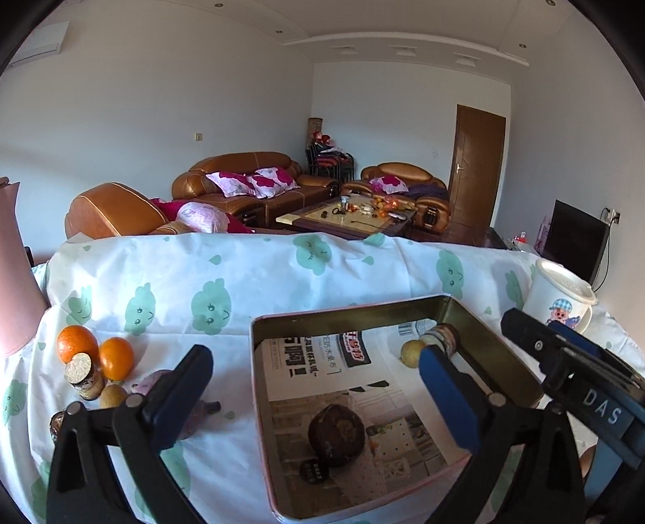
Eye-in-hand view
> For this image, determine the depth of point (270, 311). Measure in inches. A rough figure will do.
~10 inches.
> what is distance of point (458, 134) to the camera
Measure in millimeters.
~3367 millimeters.
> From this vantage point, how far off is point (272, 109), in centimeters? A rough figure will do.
~325 centimeters.
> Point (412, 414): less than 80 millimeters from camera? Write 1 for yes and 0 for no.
0
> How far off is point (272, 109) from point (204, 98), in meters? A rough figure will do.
~1.31 meters.
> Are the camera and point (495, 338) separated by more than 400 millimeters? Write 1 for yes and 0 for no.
0
